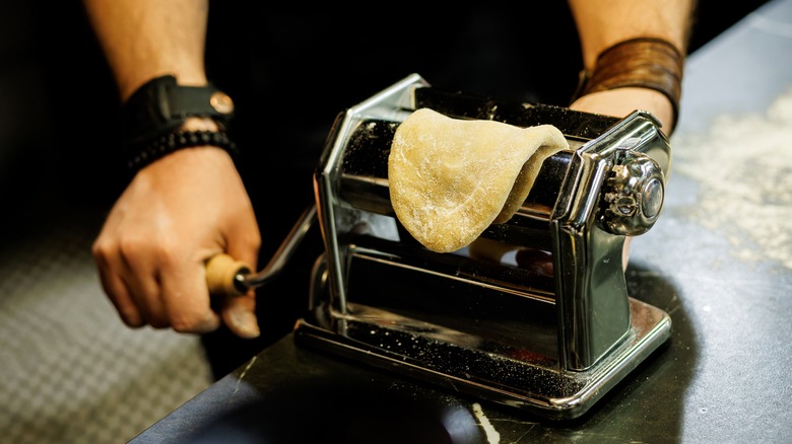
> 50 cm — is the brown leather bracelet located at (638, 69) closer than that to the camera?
nope
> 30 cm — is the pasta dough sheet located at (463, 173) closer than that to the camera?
nope
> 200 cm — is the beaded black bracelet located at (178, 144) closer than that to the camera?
yep
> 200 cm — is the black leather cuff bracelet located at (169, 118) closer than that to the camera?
yep
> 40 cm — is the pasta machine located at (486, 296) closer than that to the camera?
nope
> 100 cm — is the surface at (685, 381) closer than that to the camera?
yep
